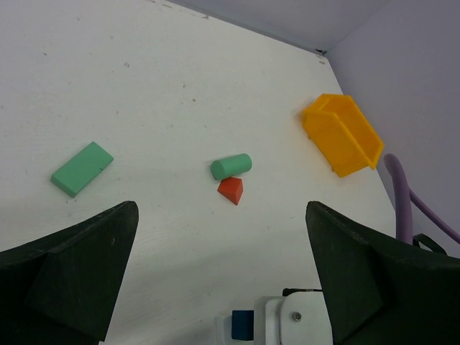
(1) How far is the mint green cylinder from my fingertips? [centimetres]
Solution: Looks like 24.9 cm.
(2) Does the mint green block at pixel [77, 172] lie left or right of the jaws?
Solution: Left, that's it.
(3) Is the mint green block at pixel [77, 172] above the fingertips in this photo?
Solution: Yes.
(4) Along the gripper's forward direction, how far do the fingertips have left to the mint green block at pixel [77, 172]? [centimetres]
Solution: Approximately 11.4 cm.
